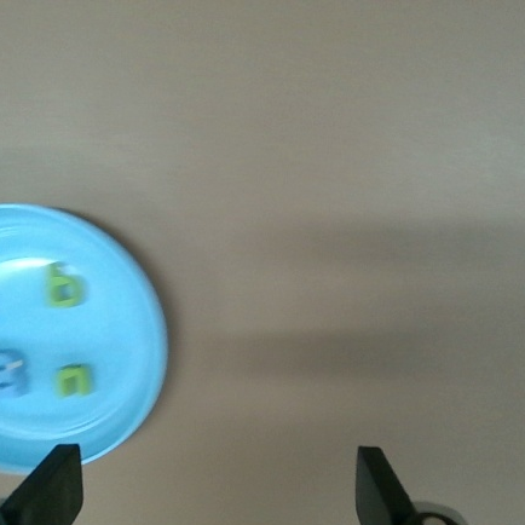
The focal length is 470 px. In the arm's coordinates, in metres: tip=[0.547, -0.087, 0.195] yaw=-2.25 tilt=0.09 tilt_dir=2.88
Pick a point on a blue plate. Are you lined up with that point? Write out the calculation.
Blue plate: at (19, 327)
Where the gripper would land: (225, 333)
Gap right in the image: about -0.153 m
Gap up in the image: about 0.011 m
Image right, in the arm's axes = (cos(yaw), sin(yaw)) = (cos(-2.25), sin(-2.25)) = (-0.628, -0.778)
Image up, in the arm's axes = (-sin(yaw), cos(yaw)) = (0.778, -0.628)
Move = gap right * image right + gap up * image up = -0.153 * (-0.628, -0.778) + 0.011 * (0.778, -0.628) = (0.105, 0.112) m
Goal = tip + move = (0.547, -0.087) + (0.105, 0.112) = (0.652, 0.025) m
Length of the move = sqrt(0.105^2 + 0.112^2) = 0.154 m
Lined up (within 0.02 m)? 0.154 >= 0.02, so no
